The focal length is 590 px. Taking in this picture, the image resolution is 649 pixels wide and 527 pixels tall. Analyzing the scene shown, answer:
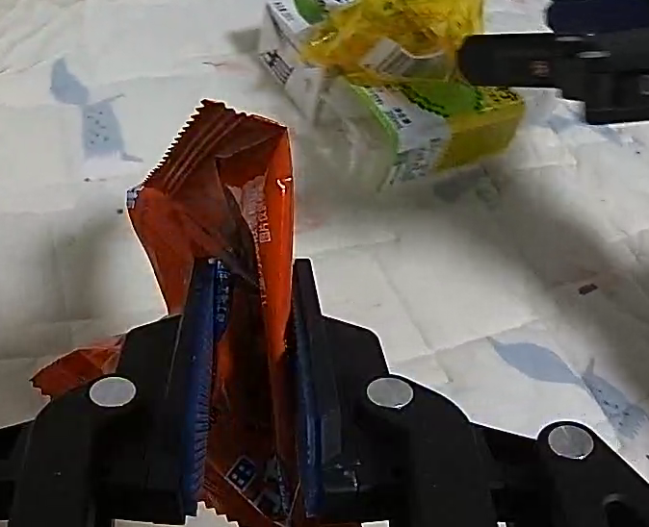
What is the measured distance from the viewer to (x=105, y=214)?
259 millimetres

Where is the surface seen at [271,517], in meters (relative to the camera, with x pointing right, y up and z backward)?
(-0.008, -0.048, -0.103)

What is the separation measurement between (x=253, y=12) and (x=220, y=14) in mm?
25

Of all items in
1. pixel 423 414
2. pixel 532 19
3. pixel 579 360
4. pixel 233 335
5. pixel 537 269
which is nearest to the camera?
pixel 423 414

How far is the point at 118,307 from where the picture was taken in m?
0.24

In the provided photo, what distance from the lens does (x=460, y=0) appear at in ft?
0.89

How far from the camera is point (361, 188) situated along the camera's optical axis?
0.996ft

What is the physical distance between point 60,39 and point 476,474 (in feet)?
1.10

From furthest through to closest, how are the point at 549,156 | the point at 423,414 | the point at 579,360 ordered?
1. the point at 549,156
2. the point at 579,360
3. the point at 423,414

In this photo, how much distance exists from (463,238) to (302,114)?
0.11 m

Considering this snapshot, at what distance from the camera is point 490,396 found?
0.830 ft

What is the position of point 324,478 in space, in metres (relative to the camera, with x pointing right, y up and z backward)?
(0.001, -0.027, -0.071)

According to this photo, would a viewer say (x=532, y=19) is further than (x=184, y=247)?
Yes

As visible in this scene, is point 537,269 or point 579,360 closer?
point 579,360

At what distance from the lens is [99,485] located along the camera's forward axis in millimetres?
65

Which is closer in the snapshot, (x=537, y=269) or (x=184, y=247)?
(x=184, y=247)

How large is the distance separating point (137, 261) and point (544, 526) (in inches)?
8.54

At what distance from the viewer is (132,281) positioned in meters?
0.24

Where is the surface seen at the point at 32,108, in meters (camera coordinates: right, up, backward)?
(-0.155, 0.078, -0.279)

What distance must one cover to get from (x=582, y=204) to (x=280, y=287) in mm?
287

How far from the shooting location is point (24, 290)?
8.94 inches

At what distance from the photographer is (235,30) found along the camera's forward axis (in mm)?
361

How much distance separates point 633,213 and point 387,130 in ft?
0.61
